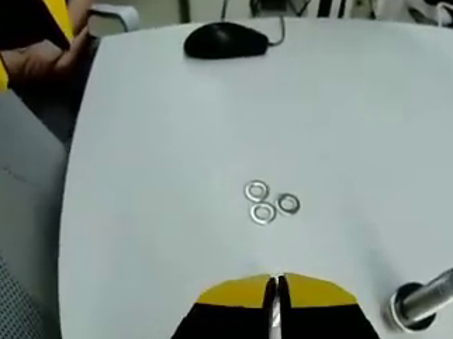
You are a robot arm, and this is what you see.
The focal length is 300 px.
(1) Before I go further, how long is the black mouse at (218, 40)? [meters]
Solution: Around 0.108 m long.
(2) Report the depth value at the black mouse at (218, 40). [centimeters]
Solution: It's 36.1 cm away.
